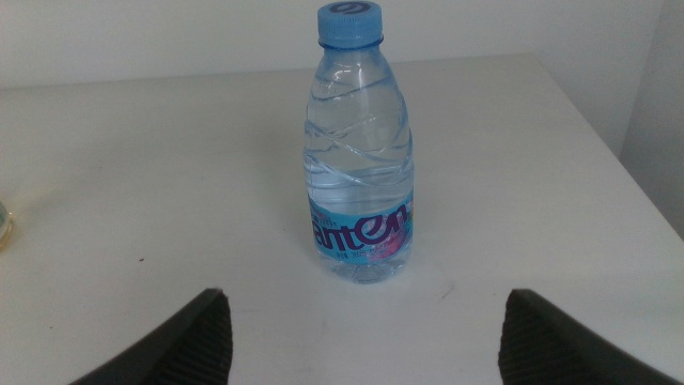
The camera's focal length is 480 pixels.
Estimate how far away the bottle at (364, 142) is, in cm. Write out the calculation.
Actual size ≈ 6.0 cm
Endpoints: (306, 142), (412, 142)
Size in the image = 412 - 306 = 106 px
Depth = focal length · actual size / size in the image = 480 · 6.0 / 106 = 27.2 cm
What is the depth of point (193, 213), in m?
0.396
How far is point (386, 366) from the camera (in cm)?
27.1
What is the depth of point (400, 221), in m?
0.291
